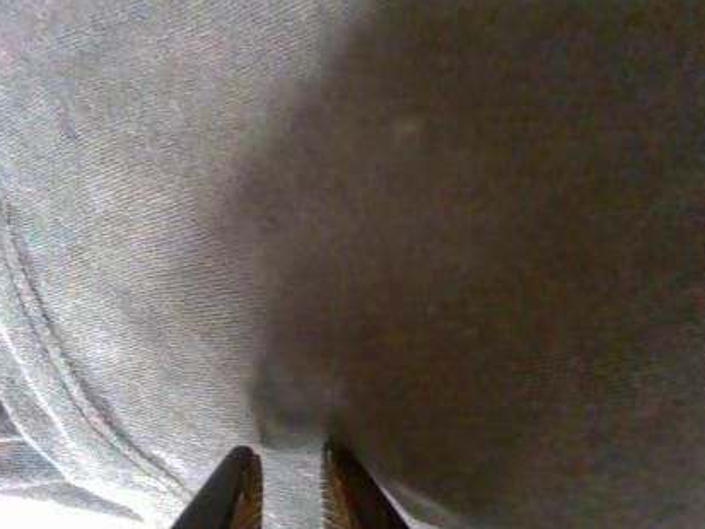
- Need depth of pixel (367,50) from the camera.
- 3.5 in
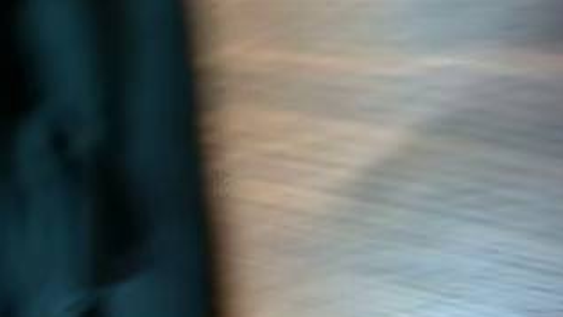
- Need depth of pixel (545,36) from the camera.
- 5.0 in
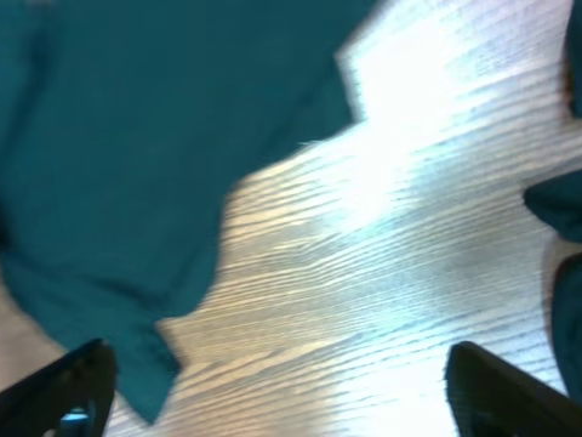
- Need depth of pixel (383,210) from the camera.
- 12.7 in
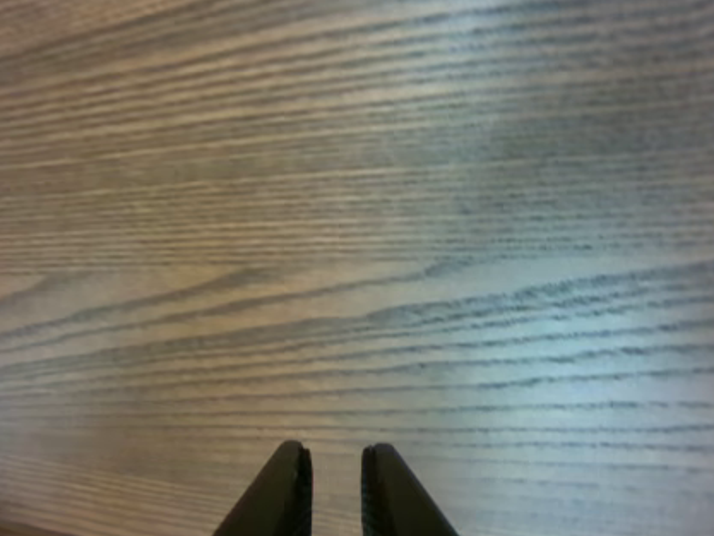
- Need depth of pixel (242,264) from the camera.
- 8.1 in
